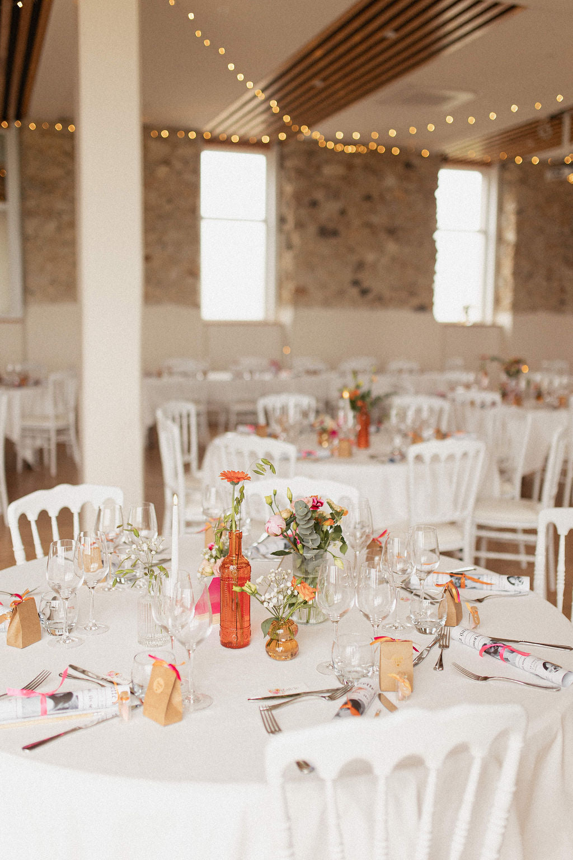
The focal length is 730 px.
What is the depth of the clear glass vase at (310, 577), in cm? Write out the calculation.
Opposite edges: (308, 557), (309, 623)
Actual size ≈ 16.7 cm
Size in the image = √((309 - 308)² + (623 - 557)²) = 66 px
Depth = focal length · actual size / size in the image = 730 · 16.7 / 66 = 184.7 cm
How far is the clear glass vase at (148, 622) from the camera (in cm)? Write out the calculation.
Opposite edges: (141, 595), (161, 646)
Actual size ≈ 12.5 cm
Size in the image = √((161 - 141)² + (646 - 595)²) = 55 px
Depth = focal length · actual size / size in the image = 730 · 12.5 / 55 = 165.9 cm
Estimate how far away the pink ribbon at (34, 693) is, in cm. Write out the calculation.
Opposite edges: (6, 693), (68, 672)
Actual size ≈ 12.4 cm
Size in the image = √((68 - 6)² + (693 - 672)²) = 65 px
Depth = focal length · actual size / size in the image = 730 · 12.4 / 65 = 139.3 cm
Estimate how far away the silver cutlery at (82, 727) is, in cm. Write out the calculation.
Opposite edges: (22, 749), (140, 705)
Actual size ≈ 22.7 cm
Size in the image = √((140 - 22)² + (749 - 705)²) = 126 px
Depth = focal length · actual size / size in the image = 730 · 22.7 / 126 = 131.5 cm
